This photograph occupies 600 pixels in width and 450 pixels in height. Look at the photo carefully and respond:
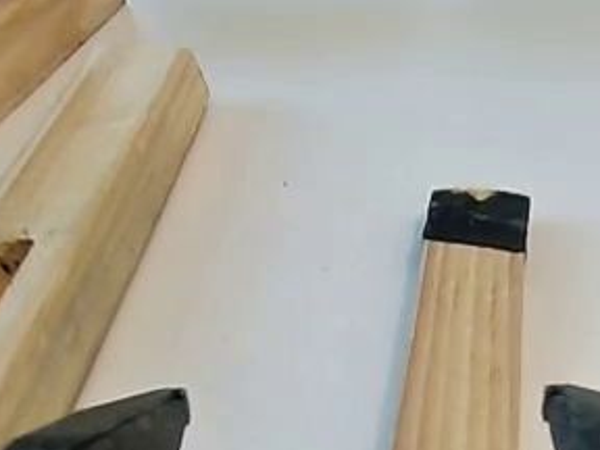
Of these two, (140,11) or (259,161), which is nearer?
(259,161)

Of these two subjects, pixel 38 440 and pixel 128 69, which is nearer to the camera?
pixel 38 440

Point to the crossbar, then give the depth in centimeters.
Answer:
(461, 436), 11.9 centimeters

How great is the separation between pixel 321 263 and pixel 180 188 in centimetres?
5.8

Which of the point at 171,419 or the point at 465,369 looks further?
the point at 465,369

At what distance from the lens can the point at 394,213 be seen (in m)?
0.18

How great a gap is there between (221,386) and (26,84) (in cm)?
15.2

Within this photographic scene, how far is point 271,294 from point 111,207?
0.155 feet

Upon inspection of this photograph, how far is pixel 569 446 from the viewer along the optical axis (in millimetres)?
82

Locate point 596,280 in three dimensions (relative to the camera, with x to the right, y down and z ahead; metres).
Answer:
(0.076, 0.013, 0.155)

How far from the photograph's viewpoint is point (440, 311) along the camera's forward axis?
0.472 feet

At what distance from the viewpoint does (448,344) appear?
13.6 cm

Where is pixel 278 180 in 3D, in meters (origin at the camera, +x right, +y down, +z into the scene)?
(-0.006, -0.013, 0.205)

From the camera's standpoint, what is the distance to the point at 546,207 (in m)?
0.18

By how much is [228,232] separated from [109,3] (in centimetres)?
14.0

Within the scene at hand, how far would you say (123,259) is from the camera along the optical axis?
179 millimetres

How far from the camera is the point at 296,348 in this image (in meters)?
0.15

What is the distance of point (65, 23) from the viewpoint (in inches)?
10.41
